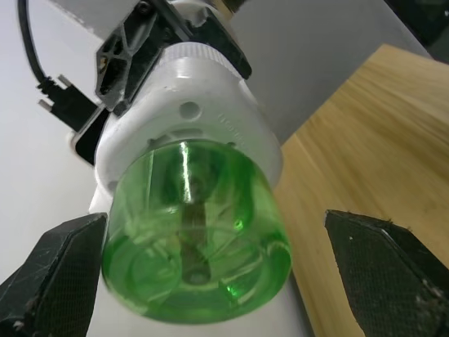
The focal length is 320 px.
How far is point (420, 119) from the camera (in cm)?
32.6
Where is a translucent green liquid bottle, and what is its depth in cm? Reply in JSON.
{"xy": [197, 249], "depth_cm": 8.4}
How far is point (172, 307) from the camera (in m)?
0.094
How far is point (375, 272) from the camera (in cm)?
7.5
